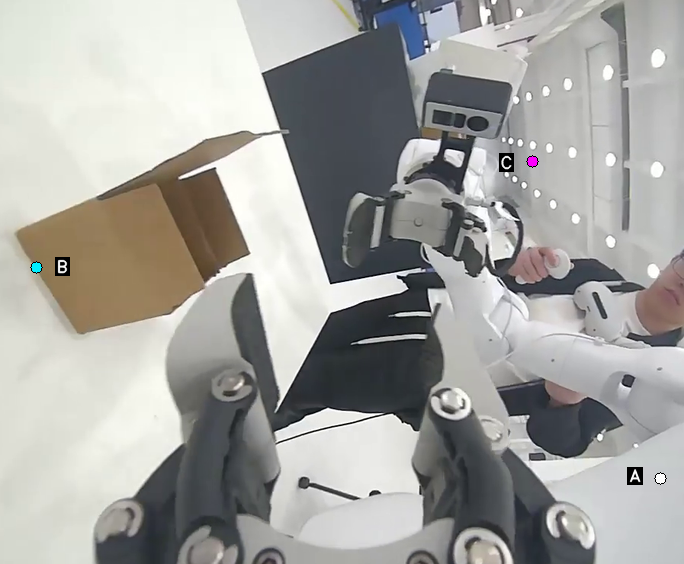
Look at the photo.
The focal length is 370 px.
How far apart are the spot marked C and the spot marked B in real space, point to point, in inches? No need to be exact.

344

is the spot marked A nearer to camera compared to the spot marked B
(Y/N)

N

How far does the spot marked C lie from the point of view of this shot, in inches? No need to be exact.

298

